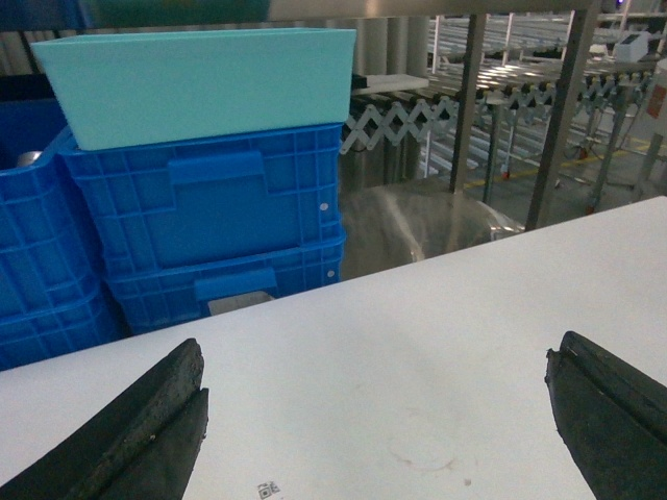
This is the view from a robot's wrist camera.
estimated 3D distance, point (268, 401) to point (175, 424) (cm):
34.8
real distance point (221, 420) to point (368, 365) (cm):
15.9
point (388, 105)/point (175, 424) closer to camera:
point (175, 424)
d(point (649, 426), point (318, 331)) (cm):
44.4
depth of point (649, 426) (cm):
7.3
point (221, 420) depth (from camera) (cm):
39.7
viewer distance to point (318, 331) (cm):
50.6
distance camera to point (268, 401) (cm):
41.6
